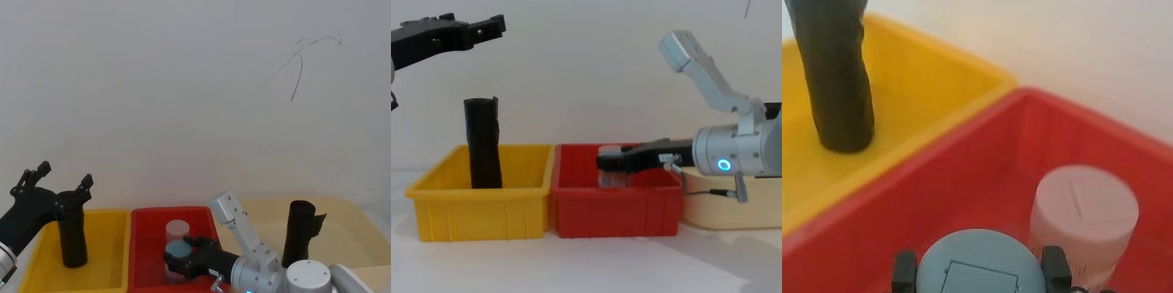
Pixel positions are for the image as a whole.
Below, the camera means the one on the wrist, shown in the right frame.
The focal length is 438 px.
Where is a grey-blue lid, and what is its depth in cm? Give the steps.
Location: (979, 289)
Endpoints: (917, 287), (1045, 287)
Size in the image = 1045 - 917 = 128 px
Real size: about 4.3 cm
Distance = focal length * real size / size in the image = 438 * 4.3 / 128 = 14.7 cm
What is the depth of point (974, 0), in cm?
36.1
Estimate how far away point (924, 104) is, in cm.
36.3
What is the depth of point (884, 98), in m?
0.382
